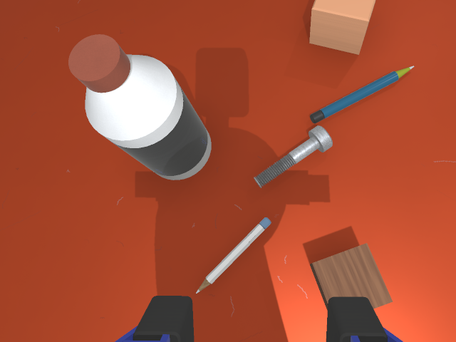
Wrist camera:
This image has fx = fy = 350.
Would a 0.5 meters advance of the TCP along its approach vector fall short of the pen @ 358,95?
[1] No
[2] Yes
1

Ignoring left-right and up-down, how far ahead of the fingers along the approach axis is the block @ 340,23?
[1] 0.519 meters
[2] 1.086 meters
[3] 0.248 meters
3

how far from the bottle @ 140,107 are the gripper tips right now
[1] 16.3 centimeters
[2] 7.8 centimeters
1

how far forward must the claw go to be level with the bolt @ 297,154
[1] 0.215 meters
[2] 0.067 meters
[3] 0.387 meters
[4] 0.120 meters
1

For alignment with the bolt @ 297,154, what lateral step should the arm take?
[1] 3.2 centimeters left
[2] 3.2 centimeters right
2

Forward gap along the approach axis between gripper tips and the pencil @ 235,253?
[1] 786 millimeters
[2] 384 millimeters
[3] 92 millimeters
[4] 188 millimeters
4

